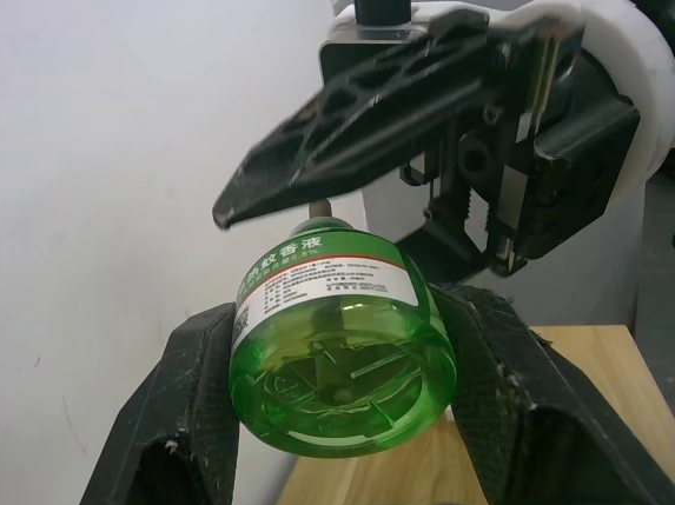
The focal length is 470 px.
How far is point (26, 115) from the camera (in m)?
0.302
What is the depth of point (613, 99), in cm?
10.8
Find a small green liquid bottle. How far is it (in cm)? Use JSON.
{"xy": [335, 358], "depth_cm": 8.0}
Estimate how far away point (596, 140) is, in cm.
10.2
